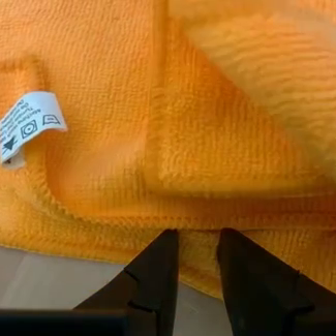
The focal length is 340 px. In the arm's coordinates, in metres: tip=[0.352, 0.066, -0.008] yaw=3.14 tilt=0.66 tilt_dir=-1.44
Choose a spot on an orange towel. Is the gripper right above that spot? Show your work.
Orange towel: pixel (269, 134)
Where the gripper would land: (199, 247)
Offset right in the image ≈ 0.022 m
Offset up in the image ≈ 0.028 m
Image right, in the arm's axes = (cos(yaw), sin(yaw)) = (cos(3.14), sin(3.14)) = (-1.000, 0.002)
Image up, in the arm's axes = (-sin(yaw), cos(yaw)) = (-0.002, -1.000)
Move = offset right × image right + offset up × image up = 0.022 × (-1.000, 0.002) + 0.028 × (-0.002, -1.000) = (-0.022, -0.028) m
Target = tip + move = (0.352, 0.066) + (-0.022, -0.028) = (0.330, 0.038) m
Length of the move = √((-0.022)² + (-0.028)²) = 0.036 m
Lined up (within 0.02 m)? 0.036 ≥ 0.02, so no
